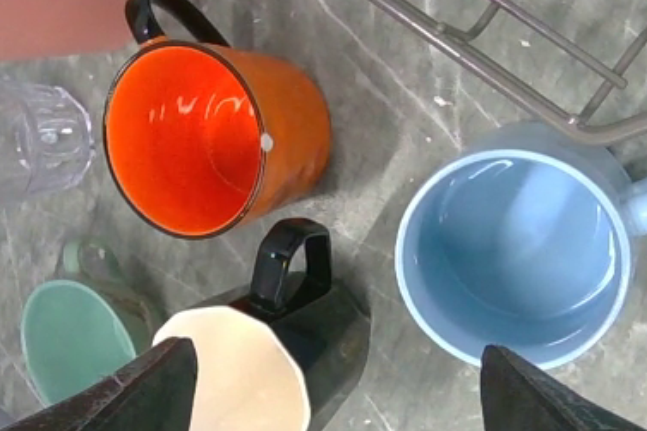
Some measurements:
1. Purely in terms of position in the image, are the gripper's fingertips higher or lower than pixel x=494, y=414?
higher
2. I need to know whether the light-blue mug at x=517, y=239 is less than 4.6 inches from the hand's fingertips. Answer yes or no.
no
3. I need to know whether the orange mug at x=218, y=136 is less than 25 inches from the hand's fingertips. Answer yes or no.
yes
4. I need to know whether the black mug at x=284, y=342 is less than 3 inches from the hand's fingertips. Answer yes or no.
no
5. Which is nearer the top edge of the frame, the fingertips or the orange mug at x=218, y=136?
the orange mug at x=218, y=136
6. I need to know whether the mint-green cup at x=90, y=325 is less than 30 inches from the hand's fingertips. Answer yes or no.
yes
